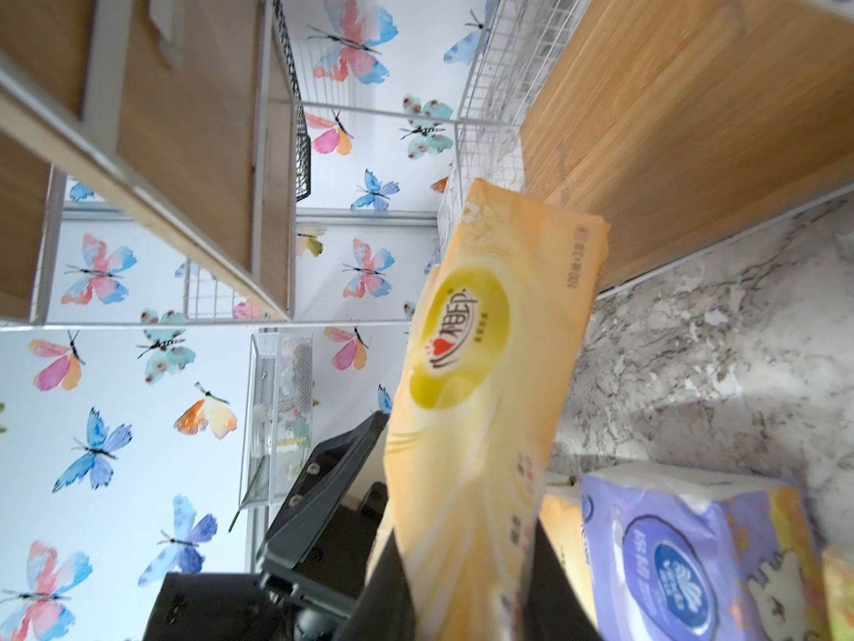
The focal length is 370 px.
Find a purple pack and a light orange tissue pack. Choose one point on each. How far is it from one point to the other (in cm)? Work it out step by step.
Purple pack: at (699, 543), depth ≈ 14.1 cm
Light orange tissue pack: at (510, 295), depth ≈ 8.7 cm
Gap across the image ≈ 11.9 cm
Depth gap = 14.1 - 8.7 = 5.4 cm
Straight-line distance = √(gap across the image² + depth gap²) = √(11.9² + 5.4²) = 13.1 cm
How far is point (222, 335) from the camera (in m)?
0.793
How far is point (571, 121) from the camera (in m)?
0.295
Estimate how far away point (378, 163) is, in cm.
76.0
